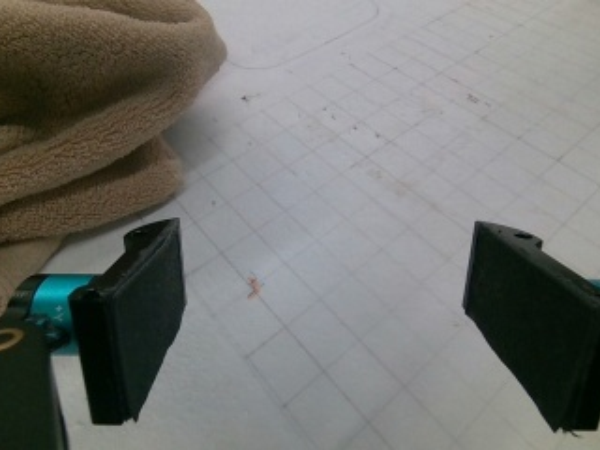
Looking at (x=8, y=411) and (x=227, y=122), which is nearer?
(x=8, y=411)

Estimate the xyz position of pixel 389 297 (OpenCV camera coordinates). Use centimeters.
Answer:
(3.9, 3.1, 17.9)

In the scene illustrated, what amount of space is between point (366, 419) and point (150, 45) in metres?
0.166

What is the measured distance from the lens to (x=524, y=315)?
0.082 metres

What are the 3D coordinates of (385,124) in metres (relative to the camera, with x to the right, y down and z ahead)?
(0.051, -0.061, 0.248)

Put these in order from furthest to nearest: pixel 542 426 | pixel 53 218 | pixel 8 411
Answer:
pixel 53 218, pixel 542 426, pixel 8 411

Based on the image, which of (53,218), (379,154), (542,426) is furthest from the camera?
(379,154)

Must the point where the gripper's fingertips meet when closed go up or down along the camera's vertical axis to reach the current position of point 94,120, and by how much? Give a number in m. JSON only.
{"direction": "up", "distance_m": 0.051}

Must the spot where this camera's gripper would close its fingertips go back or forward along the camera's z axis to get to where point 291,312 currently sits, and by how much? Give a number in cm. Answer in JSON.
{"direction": "forward", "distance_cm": 6.0}

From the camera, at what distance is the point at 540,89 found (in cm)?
27.1

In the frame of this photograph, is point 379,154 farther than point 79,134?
Yes

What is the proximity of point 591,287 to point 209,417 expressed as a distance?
0.128 m

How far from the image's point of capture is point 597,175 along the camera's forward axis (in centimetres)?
22.4

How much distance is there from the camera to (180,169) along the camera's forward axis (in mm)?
213

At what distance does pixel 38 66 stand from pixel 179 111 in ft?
0.183

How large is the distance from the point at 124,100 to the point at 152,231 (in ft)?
0.338

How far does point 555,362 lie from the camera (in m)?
0.074

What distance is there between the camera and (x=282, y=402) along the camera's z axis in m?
0.152

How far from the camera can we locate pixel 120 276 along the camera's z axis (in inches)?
2.84

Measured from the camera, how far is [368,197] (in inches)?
8.38

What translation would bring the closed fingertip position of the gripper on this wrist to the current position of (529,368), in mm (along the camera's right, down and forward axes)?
(39, 20, -33)

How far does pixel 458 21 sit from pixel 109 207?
297 mm

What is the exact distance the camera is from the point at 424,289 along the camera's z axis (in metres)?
0.181

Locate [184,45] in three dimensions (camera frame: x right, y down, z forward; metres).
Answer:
(-0.048, -0.075, 0.168)

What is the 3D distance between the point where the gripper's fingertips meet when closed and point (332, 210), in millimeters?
95

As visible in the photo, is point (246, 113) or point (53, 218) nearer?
point (53, 218)

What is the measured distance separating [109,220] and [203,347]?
82 millimetres
